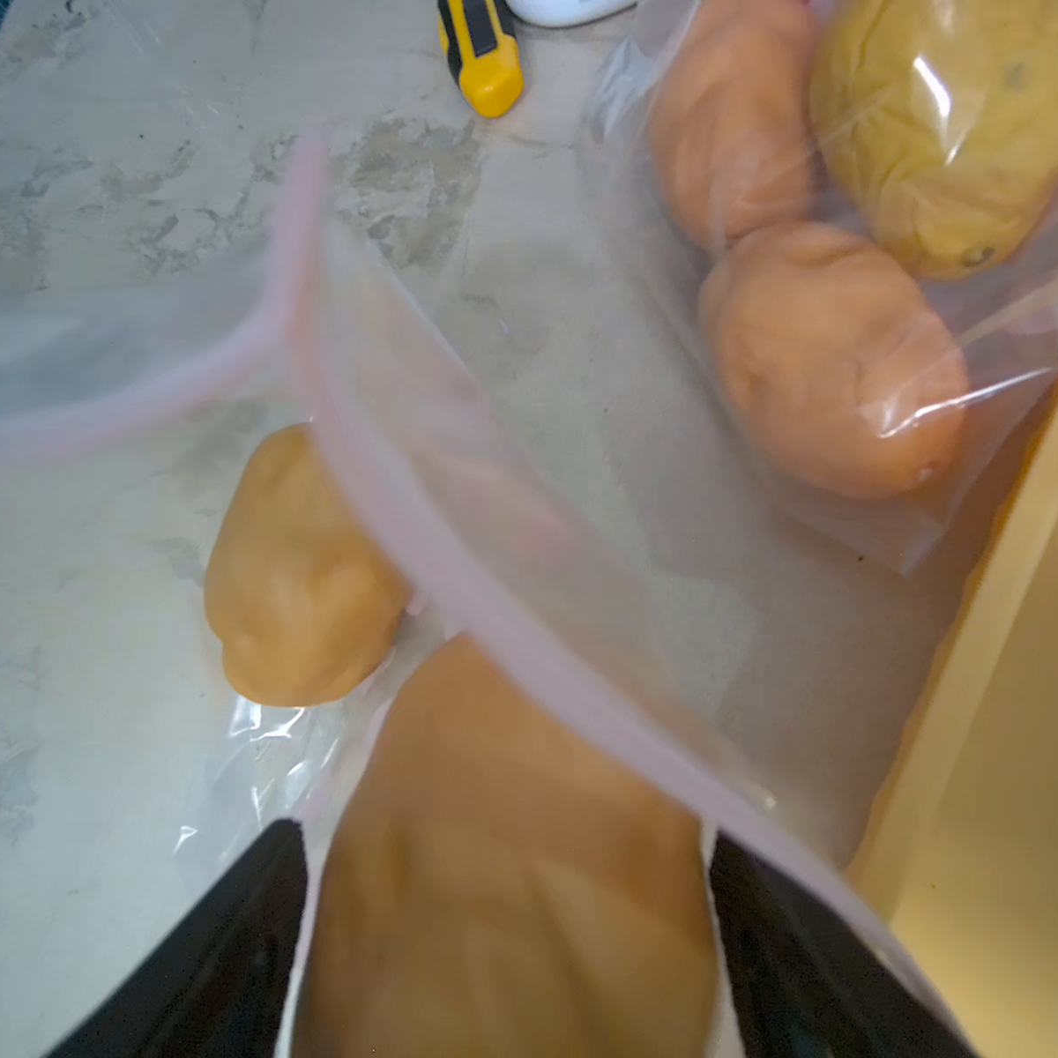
The real-world distance between the tan potato seen at (x=838, y=358) and the yellow utility knife seen at (x=479, y=41) is approximately 24 centimeters.
Along the camera's viewing axis, the tan potato seen at (x=838, y=358) is 16 centimeters out.
The yellow utility knife lies at roughly 29 centimeters from the camera.
Lengthwise, the tan potato seen at (x=838, y=358) comes in at around 9 centimeters.
